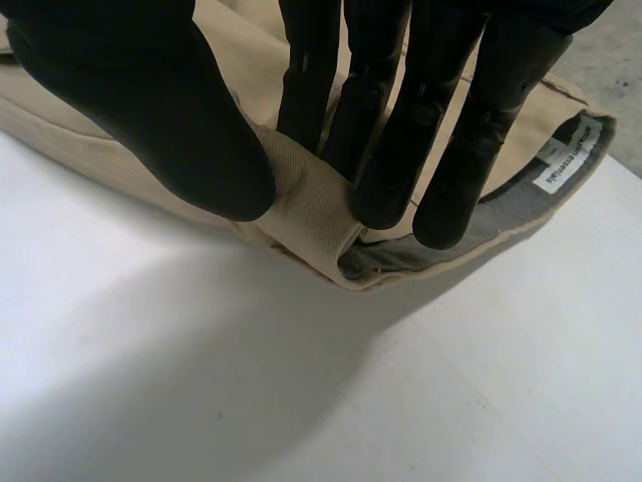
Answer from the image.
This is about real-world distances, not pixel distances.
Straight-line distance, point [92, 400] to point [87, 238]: 0.063 m.
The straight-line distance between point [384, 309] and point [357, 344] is 0.027 m.
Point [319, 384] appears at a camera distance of 0.152 m.
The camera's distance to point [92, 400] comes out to 0.121 m.
